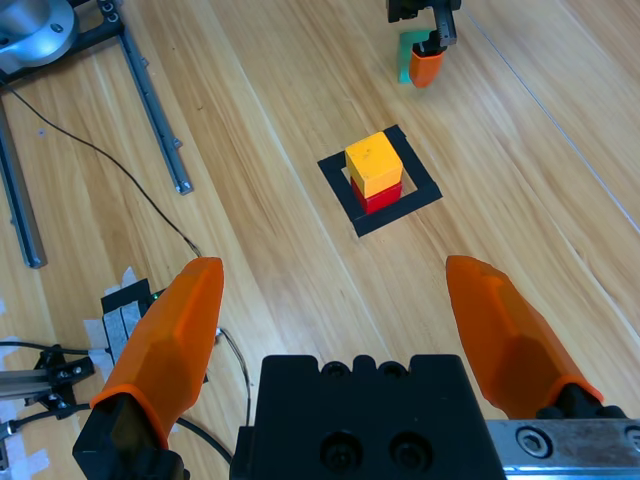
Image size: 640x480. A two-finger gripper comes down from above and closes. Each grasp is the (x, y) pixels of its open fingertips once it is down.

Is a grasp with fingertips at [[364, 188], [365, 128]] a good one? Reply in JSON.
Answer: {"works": false, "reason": "finger_hits_object"}

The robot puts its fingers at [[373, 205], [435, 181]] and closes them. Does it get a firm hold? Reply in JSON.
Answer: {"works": false, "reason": "slips"}

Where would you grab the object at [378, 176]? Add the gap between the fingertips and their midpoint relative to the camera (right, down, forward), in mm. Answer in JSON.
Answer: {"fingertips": [[341, 188], [403, 156]], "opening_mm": 69, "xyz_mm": [52, -75, 388]}

